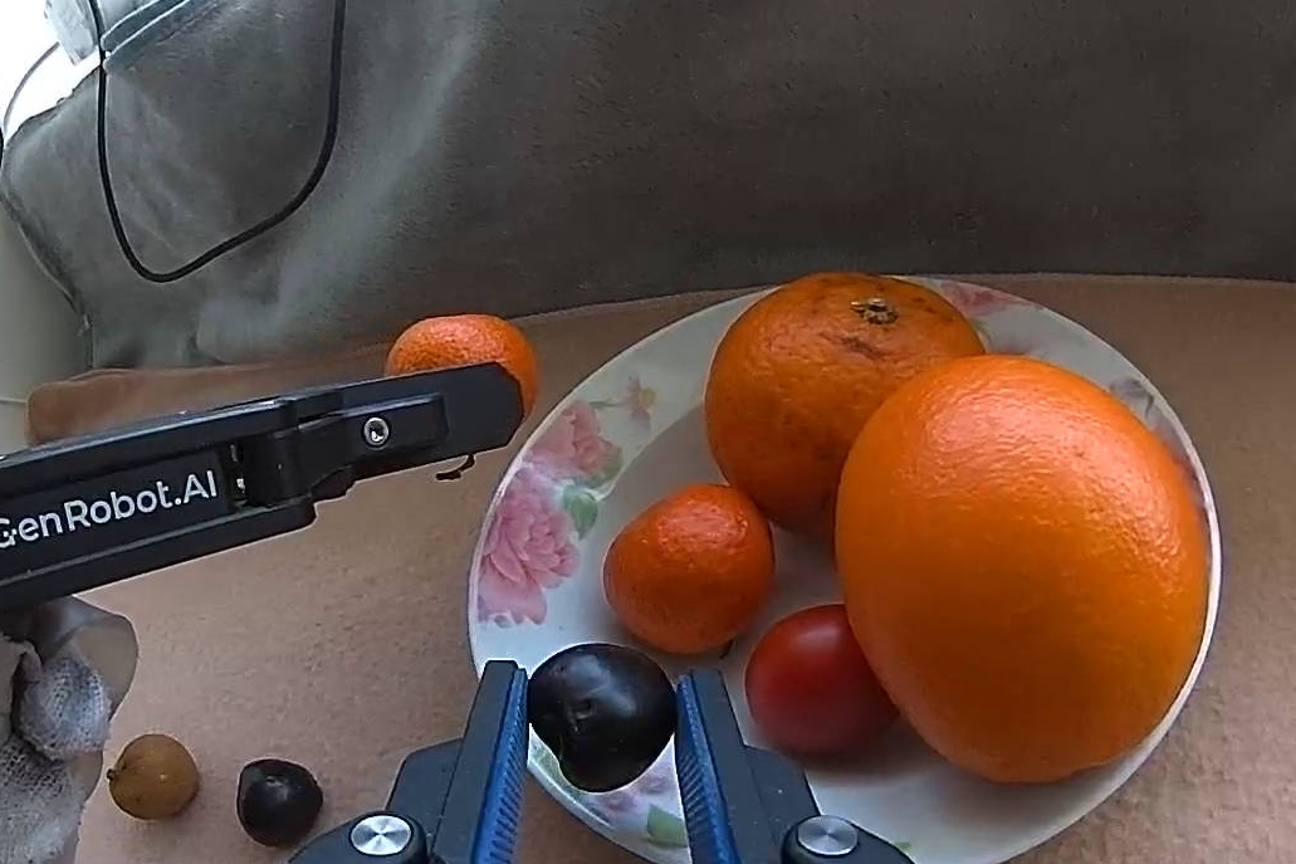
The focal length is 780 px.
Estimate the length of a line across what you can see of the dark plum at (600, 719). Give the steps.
Real size ~ 2.5 cm
Endpoints: (600, 643), (600, 794)
Size in pixels = 794 - 643 = 151 px
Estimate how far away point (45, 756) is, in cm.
11.8
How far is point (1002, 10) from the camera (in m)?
0.160
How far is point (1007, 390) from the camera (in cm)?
10.9
